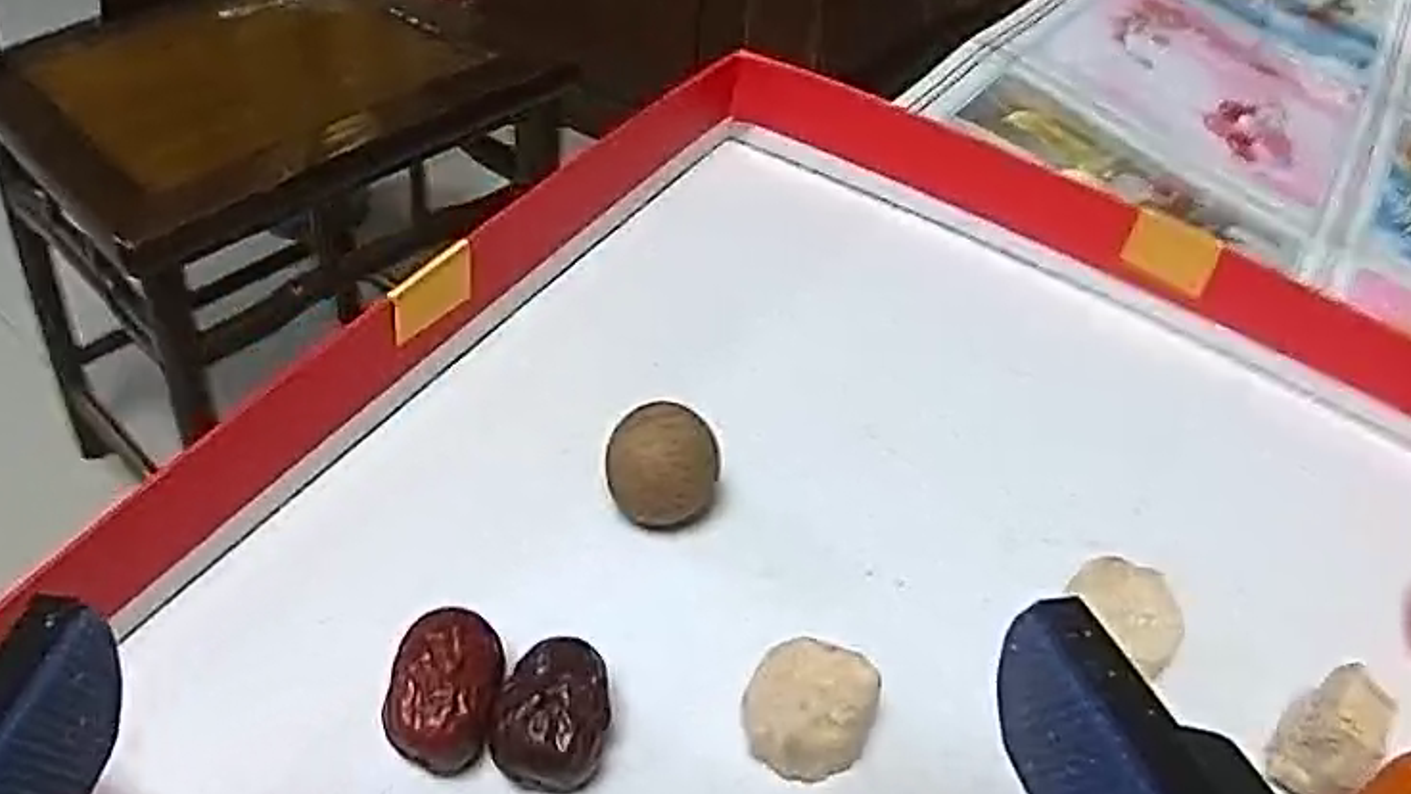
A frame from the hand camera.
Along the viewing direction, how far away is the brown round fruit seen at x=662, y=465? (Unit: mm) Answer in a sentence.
The brown round fruit seen at x=662, y=465 is at a depth of 218 millimeters.
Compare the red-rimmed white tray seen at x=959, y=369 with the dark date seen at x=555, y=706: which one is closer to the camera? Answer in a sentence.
Between the red-rimmed white tray seen at x=959, y=369 and the dark date seen at x=555, y=706, the lens is nearest to the dark date.
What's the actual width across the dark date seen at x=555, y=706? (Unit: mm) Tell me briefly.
The dark date seen at x=555, y=706 measures 19 millimeters across.
